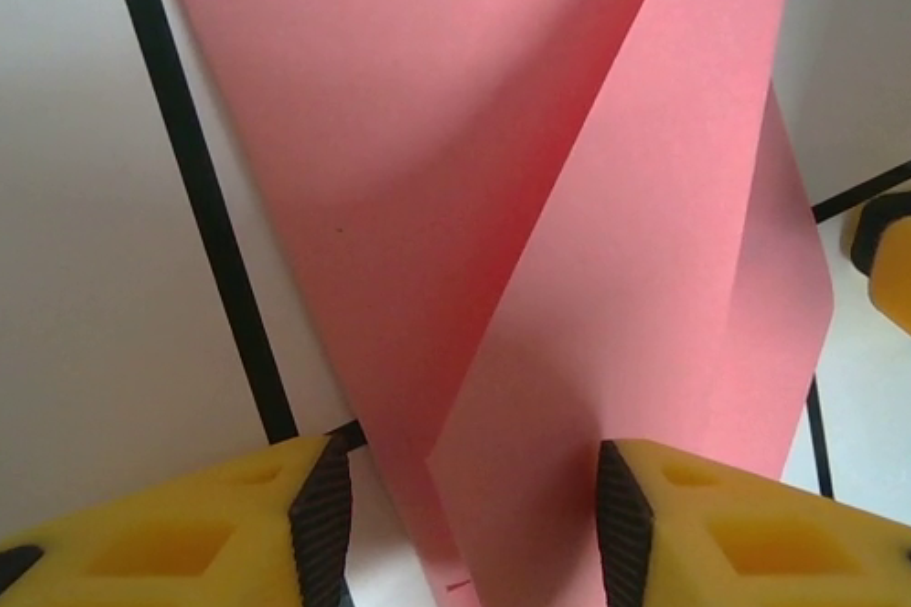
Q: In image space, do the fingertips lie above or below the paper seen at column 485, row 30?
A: below
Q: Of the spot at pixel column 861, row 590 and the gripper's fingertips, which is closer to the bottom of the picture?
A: the spot at pixel column 861, row 590
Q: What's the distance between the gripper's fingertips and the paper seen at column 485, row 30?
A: 0.058 m
